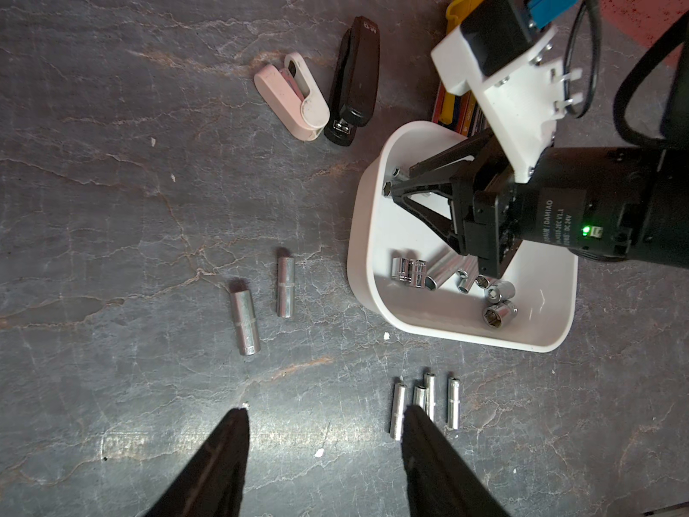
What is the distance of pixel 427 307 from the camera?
31.5 cm

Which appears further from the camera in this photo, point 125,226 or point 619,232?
point 125,226

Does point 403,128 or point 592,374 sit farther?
point 592,374

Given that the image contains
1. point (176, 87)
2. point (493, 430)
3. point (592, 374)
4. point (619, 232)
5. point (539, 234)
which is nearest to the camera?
point (619, 232)

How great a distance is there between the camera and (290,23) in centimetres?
27.1

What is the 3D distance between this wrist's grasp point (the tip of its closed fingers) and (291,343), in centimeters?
16.6

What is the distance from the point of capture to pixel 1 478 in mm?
170

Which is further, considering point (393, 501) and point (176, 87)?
point (393, 501)

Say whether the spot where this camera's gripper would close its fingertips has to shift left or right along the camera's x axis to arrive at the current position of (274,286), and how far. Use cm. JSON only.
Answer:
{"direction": "left", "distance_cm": 5.6}

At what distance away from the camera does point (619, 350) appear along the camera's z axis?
460 mm

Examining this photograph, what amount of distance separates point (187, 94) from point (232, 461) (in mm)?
256

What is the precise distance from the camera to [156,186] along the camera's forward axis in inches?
8.53

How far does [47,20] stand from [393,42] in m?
0.302

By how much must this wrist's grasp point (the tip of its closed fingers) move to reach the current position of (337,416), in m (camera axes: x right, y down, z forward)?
(-0.001, 0.086, 0.173)

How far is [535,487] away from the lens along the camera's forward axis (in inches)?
14.59

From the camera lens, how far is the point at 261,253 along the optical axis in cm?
24.8

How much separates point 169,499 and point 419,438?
0.200 ft

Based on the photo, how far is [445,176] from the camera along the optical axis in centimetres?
23.1

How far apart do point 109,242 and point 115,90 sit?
0.360 ft

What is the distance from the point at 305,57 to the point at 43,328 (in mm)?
295

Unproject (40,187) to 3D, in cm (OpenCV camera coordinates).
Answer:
(-21.2, -4.6, 18.6)

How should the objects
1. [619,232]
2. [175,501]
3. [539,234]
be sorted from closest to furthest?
[175,501] < [619,232] < [539,234]

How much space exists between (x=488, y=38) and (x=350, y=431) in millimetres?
294

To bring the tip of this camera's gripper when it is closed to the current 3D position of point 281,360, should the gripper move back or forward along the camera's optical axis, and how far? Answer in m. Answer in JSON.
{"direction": "forward", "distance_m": 0.155}

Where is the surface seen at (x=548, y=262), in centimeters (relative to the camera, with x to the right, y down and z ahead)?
(23.4, 0.4, 35.3)

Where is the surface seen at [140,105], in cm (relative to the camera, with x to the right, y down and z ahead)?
(-16.1, -11.2, 21.5)

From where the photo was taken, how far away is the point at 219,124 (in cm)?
24.0
